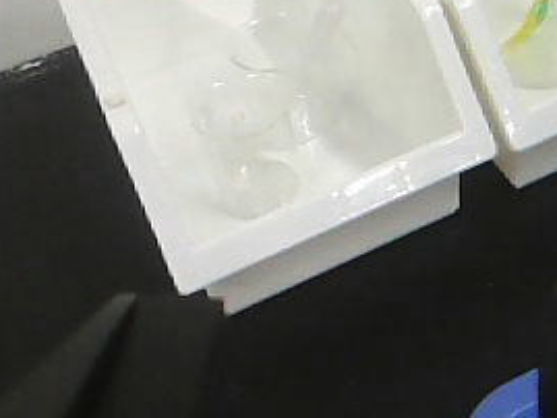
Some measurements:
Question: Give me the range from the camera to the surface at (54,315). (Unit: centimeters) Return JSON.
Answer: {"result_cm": 52.1}

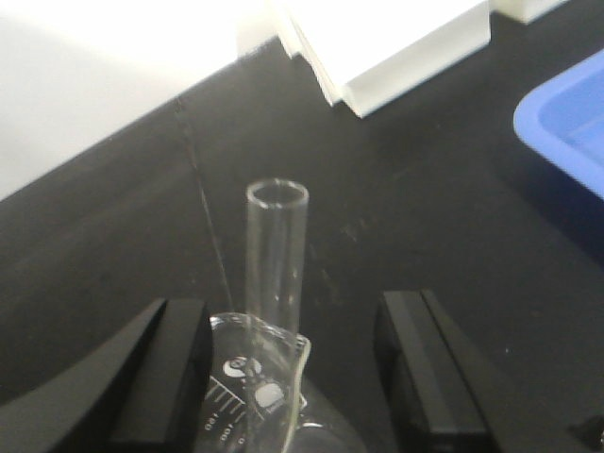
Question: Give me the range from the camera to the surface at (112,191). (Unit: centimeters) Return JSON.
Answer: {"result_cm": 52.9}

